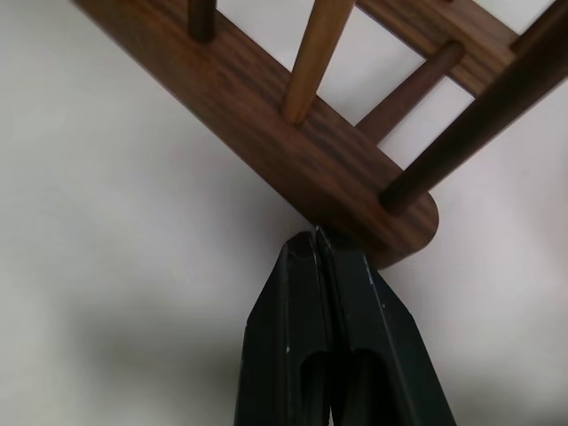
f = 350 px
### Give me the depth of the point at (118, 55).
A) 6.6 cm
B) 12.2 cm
B

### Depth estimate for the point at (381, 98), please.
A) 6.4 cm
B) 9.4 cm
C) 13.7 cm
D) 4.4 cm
C

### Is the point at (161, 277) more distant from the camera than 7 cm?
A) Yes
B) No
A

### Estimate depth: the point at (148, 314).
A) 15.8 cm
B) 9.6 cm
B

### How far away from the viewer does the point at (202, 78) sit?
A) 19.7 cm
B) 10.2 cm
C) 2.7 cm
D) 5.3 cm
B

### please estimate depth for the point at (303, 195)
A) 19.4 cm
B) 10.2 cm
B

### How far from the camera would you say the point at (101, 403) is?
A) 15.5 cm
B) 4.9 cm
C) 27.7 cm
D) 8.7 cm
D

